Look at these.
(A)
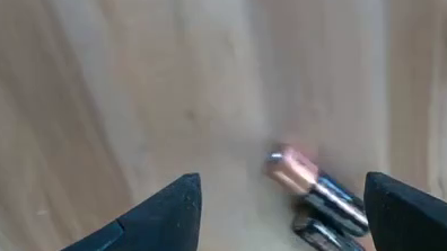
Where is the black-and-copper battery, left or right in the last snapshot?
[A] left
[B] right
[B] right
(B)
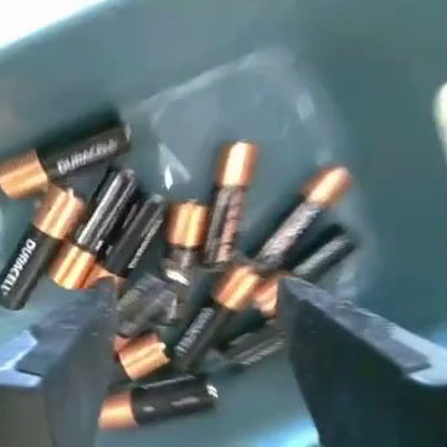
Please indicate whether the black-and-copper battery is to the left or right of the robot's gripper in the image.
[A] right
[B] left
[B] left
